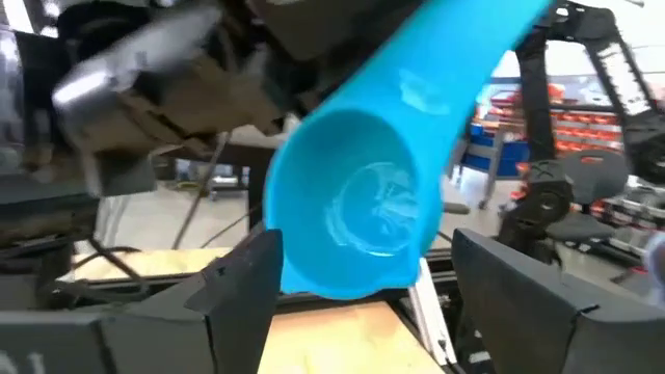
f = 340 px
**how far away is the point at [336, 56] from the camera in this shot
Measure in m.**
approximately 0.117 m

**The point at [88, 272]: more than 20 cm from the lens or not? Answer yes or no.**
yes

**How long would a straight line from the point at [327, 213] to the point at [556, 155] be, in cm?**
approximately 48.7 cm

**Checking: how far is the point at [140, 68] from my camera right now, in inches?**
approximately 4.9 in

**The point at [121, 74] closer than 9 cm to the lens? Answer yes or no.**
no

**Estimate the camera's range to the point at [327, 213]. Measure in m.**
approximately 0.126 m

